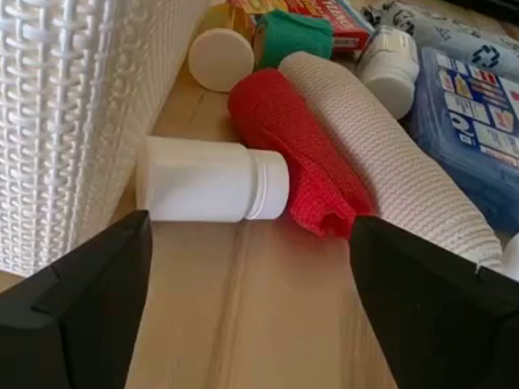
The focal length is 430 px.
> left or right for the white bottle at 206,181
Left.
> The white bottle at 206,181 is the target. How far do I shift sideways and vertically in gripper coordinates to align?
Left 1.3 cm, down 2.4 cm.
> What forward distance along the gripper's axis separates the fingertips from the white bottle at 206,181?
8.6 cm.
